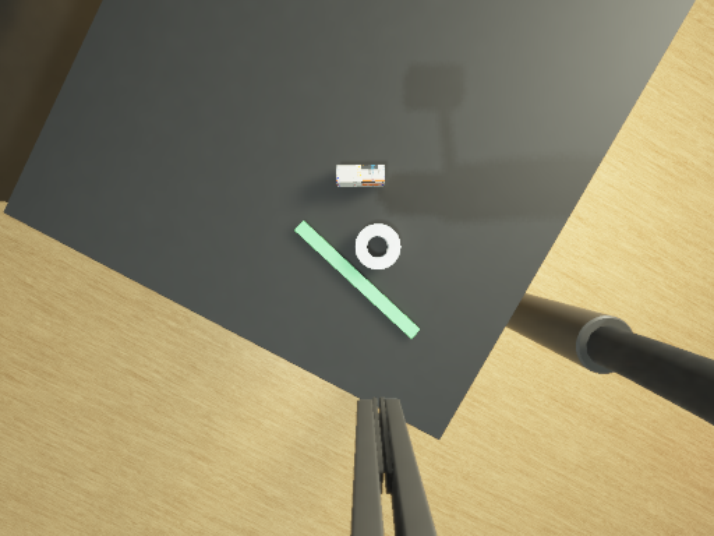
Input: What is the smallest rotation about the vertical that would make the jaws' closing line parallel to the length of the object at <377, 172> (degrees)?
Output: 0
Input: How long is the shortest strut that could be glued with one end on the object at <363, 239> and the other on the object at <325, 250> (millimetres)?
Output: 14
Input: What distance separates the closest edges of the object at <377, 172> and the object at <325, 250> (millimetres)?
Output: 71
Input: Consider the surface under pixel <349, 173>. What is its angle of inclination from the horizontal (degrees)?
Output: 0
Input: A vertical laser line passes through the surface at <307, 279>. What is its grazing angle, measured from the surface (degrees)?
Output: 90
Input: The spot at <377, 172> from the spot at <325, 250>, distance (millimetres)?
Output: 133
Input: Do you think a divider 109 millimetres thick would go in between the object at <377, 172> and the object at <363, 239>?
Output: no
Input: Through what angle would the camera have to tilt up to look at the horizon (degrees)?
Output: 86
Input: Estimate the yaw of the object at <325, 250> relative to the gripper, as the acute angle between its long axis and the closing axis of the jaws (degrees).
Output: 44
